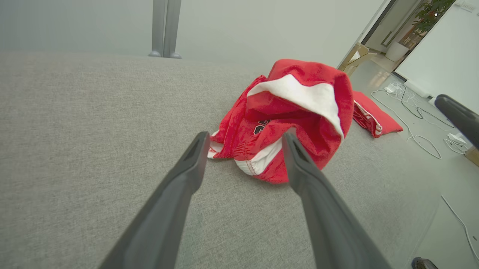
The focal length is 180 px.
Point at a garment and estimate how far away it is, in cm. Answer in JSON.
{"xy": [300, 99], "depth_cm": 17.2}
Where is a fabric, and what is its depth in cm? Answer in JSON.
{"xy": [371, 118], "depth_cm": 39.4}
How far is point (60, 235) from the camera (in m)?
0.12
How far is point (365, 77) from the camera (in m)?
2.57
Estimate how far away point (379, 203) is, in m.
0.27
